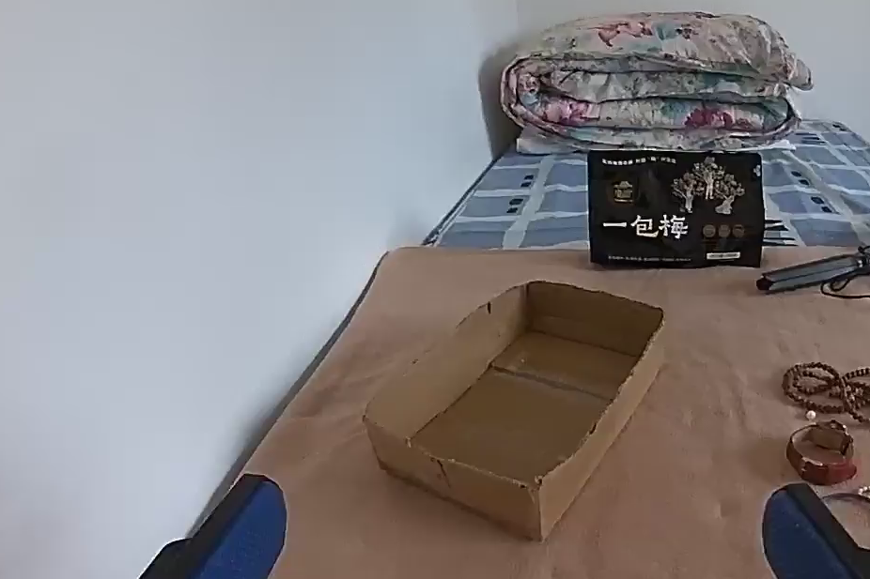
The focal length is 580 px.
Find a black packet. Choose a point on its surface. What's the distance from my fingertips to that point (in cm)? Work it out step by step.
Where the fingertips would meet: pixel (516, 469), depth ~ 13.1 cm
Black packet: pixel (659, 207), depth ~ 72.9 cm
Forward = object depth - fingertip depth = 72.9 - 13.1 = 59.8 cm
Right of the fingertips ~ 18.4 cm
Down from the fingertips ~ -17.9 cm
Distance = sqrt(forward**2 + right**2 + down**2) = sqrt(59.8**2 + 18.4**2 + (-17.9)**2) = 65.1 cm
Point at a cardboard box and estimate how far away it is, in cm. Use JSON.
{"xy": [503, 419], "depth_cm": 51.7}
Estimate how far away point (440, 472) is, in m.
0.409
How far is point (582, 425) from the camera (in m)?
0.500
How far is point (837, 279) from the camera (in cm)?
67.2
